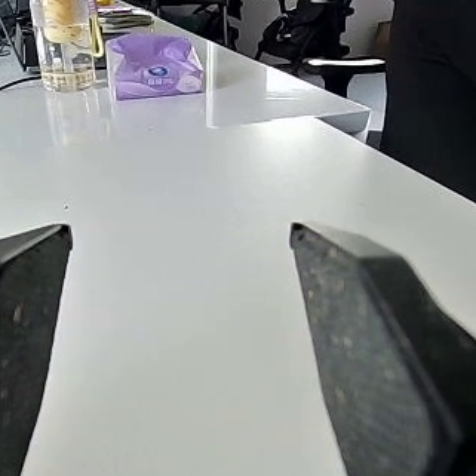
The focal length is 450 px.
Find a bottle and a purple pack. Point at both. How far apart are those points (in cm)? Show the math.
Bottle: at (58, 12), depth ~ 58.0 cm
Purple pack: at (154, 65), depth ~ 58.5 cm
Gap across the image ~ 14.0 cm
Depth gap = 58.5 - 58.0 = 0.5 cm
Total distance = sqrt(gap across the image**2 + depth gap**2) = sqrt(14.0**2 + 0.5**2) = 14.0 cm
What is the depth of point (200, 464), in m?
0.165
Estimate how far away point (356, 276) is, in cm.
7.0
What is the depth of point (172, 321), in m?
0.230
